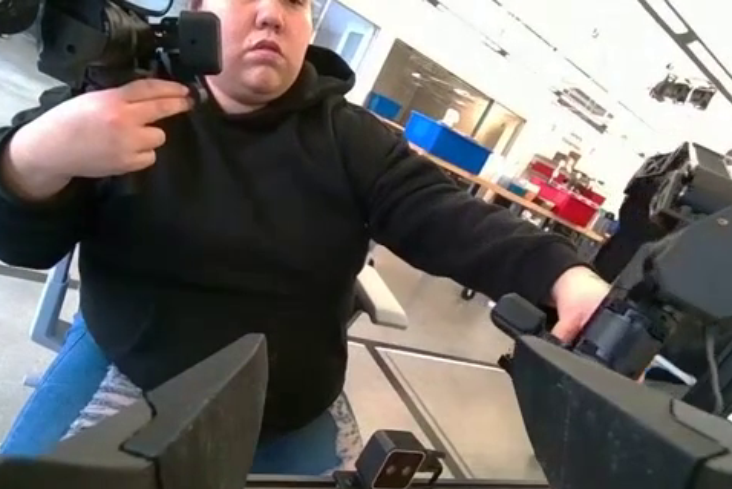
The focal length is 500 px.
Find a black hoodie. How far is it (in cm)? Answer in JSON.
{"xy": [222, 253], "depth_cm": 55.6}
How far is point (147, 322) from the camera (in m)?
0.565
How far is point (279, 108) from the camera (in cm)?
57.4
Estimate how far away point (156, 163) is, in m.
0.532
